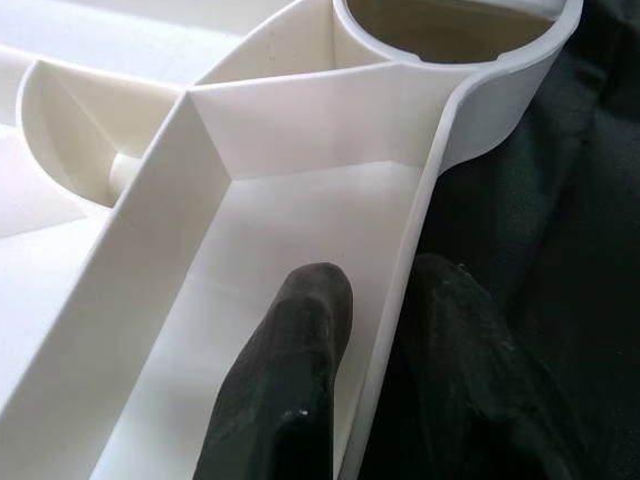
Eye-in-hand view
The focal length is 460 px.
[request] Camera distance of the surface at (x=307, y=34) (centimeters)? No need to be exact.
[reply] 13 cm
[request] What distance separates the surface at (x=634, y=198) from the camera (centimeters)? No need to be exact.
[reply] 12 cm
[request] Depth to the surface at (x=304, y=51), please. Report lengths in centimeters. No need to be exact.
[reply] 13 cm
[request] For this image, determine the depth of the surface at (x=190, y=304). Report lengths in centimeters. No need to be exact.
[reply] 12 cm
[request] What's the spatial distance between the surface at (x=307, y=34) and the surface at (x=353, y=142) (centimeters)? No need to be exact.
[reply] 3 cm
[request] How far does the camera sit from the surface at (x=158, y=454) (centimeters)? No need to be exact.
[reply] 11 cm
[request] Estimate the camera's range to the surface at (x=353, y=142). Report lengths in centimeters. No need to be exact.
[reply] 12 cm
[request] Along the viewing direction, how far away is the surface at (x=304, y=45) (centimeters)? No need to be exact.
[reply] 13 cm
